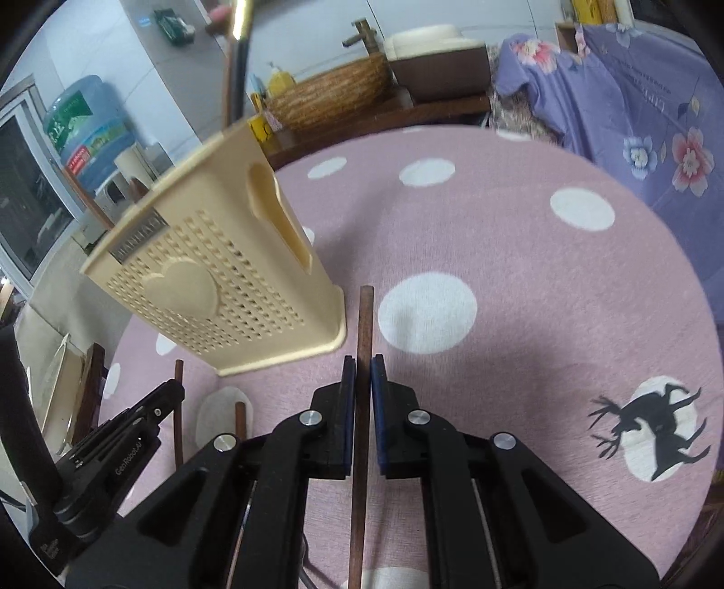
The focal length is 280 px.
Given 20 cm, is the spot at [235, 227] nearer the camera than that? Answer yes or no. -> yes
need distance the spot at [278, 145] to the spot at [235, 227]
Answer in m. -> Straight line: 0.741 m.
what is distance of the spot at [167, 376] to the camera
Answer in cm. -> Depth: 24.9 cm.
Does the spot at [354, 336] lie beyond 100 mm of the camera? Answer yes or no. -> yes
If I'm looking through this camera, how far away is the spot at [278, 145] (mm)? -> About 706 mm.
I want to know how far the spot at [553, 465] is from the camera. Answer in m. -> Approximately 0.098 m.
